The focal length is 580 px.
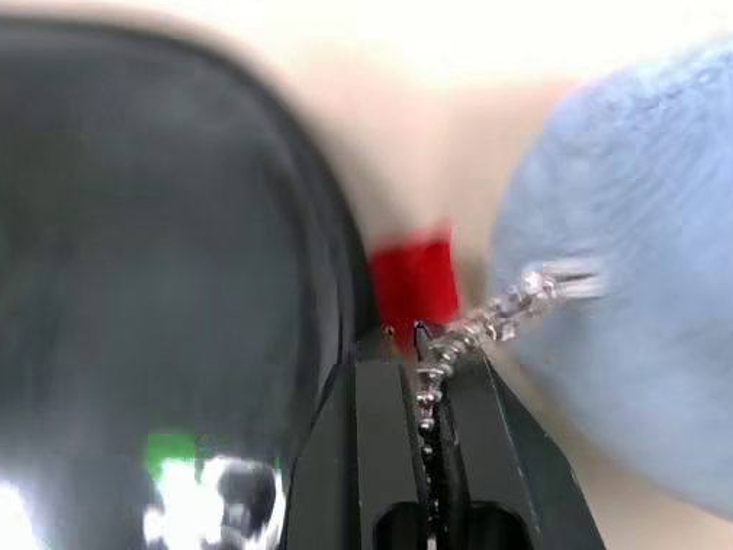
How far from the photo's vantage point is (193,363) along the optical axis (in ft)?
0.352

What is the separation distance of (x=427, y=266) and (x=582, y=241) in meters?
0.028

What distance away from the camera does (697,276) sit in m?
0.085

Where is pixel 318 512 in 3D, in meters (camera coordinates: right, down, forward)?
(-0.005, 0.026, 0.061)

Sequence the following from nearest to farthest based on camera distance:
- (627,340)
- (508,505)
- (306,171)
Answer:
(508,505) < (627,340) < (306,171)

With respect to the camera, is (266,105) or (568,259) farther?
(266,105)

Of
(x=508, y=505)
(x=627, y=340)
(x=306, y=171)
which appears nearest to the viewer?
(x=508, y=505)

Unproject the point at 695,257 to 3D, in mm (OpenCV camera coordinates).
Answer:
(49, -3, 86)

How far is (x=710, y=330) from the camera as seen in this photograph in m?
0.083

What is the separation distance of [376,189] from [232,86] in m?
0.042

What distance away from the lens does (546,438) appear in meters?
0.069

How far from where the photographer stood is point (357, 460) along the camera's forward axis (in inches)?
2.58

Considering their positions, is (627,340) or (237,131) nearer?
(627,340)

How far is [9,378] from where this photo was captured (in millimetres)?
111

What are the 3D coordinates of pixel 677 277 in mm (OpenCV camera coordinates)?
(46, 0, 86)

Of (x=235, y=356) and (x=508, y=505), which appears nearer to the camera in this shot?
(x=508, y=505)

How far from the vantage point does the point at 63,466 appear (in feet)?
0.342

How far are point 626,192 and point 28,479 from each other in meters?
0.117

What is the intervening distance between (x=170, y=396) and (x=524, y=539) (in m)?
0.071

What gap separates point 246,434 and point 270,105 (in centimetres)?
7.8

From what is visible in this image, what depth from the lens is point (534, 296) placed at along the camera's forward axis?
0.081 m

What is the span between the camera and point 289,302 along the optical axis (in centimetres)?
11.0
